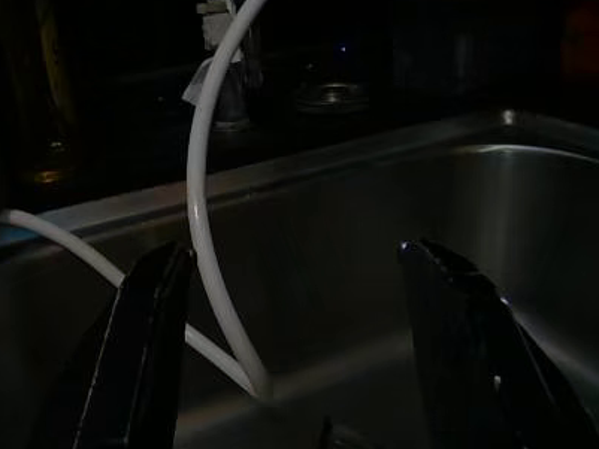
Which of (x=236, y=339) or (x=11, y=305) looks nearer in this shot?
(x=236, y=339)

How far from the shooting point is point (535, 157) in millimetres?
520

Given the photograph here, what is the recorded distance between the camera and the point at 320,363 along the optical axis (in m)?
0.526

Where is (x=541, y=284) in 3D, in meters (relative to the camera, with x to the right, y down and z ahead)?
(0.210, 0.051, 0.549)

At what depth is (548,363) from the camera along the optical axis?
78mm

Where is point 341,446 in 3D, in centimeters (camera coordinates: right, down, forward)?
(3.1, 17.1, 48.2)

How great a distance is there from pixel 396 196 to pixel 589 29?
229mm

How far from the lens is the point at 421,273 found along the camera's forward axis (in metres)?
0.104

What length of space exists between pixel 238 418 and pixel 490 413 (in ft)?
1.478

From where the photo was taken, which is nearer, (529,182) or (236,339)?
(236,339)

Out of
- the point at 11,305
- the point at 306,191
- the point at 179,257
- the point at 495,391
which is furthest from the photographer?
the point at 306,191

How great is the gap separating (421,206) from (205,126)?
24.8cm

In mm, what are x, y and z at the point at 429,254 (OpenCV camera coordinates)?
(21, 5, 102)

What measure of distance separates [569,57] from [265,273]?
33.9 centimetres

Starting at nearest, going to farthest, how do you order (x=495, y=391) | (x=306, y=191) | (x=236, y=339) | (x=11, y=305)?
(x=495, y=391) → (x=236, y=339) → (x=11, y=305) → (x=306, y=191)

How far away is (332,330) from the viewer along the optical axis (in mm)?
522

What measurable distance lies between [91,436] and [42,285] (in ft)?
1.202

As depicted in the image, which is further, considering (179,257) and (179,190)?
(179,190)

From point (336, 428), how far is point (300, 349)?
0.221 feet

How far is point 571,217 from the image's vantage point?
51.3 centimetres

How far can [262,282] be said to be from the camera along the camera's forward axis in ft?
1.563

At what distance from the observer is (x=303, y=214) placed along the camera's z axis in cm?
47.4

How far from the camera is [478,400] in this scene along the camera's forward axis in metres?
0.079
